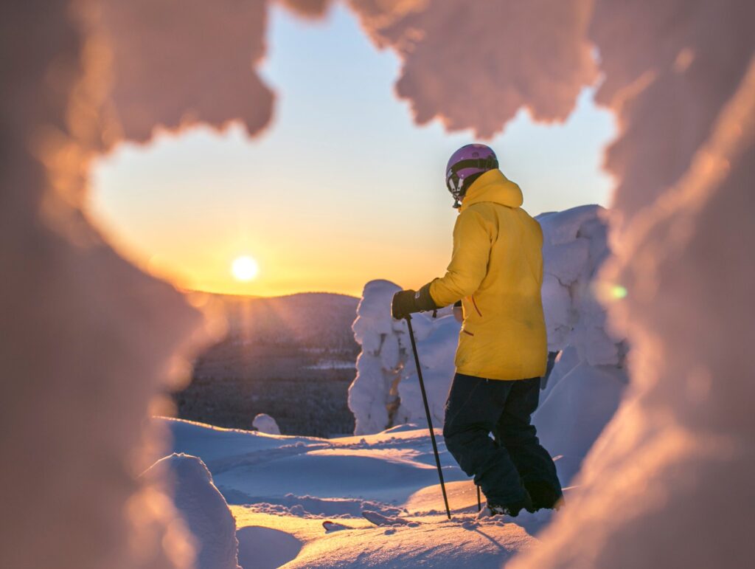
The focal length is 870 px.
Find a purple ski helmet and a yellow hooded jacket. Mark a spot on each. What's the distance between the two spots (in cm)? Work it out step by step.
Purple ski helmet: pixel (467, 167), depth: about 413.4 cm
Yellow hooded jacket: pixel (497, 283), depth: about 386.8 cm
Offset in the image plane: about 55.8 cm
Depth offset = 413.4 - 386.8 = 26.6 cm
Total distance = sqrt(offset in the image plane^2 + depth offset^2) = sqrt(55.8^2 + 26.6^2) = 61.8 cm
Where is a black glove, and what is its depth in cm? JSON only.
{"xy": [412, 302], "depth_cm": 398.5}
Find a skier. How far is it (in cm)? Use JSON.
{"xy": [495, 335], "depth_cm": 389.4}
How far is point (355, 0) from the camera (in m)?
2.836
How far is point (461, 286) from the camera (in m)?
3.741
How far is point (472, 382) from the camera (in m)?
3.922
